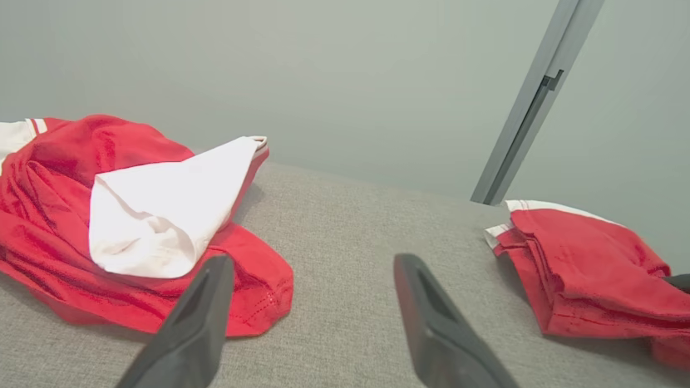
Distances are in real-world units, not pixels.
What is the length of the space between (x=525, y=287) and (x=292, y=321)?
182 mm

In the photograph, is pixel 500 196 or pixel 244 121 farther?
pixel 500 196

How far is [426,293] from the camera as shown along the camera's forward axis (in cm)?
9.0

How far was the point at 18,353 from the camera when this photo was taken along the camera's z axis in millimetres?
191

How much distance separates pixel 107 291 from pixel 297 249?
13.7cm

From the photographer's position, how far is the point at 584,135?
0.79 meters

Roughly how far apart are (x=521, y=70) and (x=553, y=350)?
57.5 cm

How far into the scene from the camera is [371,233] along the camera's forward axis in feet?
1.21

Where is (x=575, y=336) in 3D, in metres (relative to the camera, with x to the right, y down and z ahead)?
(0.161, 0.099, 0.280)

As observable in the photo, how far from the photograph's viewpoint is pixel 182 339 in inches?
2.95

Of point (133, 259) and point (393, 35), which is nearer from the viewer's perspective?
point (133, 259)

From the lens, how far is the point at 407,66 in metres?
0.73

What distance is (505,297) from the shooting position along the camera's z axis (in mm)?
322

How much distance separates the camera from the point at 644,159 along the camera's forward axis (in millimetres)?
810

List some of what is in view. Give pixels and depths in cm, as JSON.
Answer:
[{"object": "folded garment", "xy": [588, 277], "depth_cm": 27.7}]

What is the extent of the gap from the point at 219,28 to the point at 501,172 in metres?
0.58

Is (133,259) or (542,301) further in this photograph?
(542,301)

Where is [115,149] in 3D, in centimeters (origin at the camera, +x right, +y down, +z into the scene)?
(-17.2, -3.4, 30.1)
